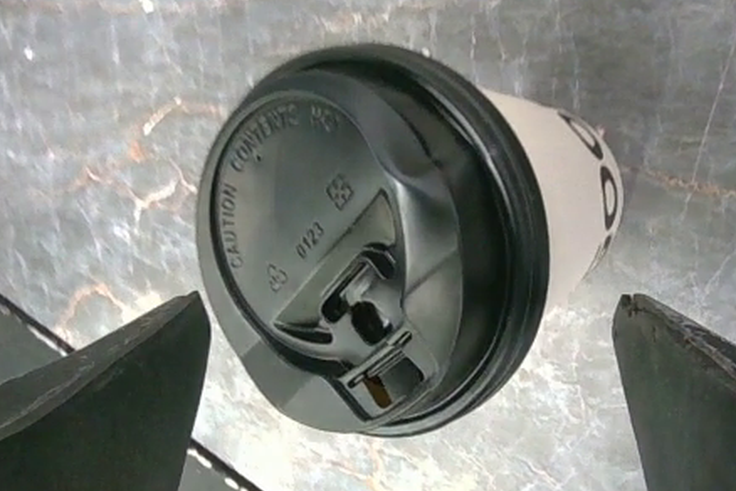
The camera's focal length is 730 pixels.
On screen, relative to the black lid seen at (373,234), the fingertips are lower.
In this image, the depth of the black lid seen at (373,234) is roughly 14.5 centimeters.
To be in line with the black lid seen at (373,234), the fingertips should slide 0.7 centimeters left.
